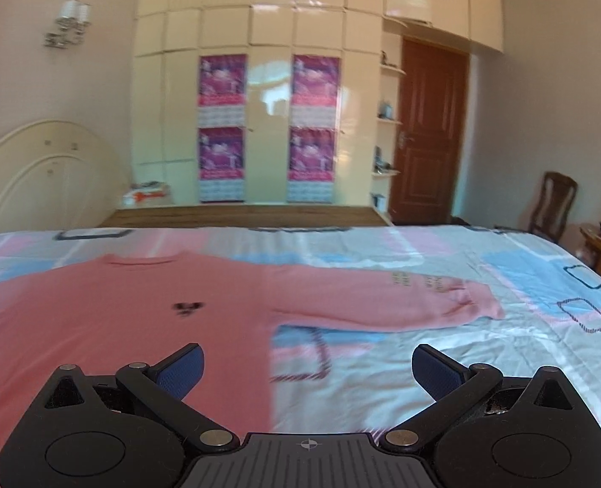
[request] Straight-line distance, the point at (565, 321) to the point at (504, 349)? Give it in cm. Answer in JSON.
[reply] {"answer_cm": 18.2}
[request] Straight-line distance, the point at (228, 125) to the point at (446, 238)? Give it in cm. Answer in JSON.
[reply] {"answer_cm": 213.7}
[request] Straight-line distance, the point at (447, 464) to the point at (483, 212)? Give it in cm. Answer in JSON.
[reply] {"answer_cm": 334.8}
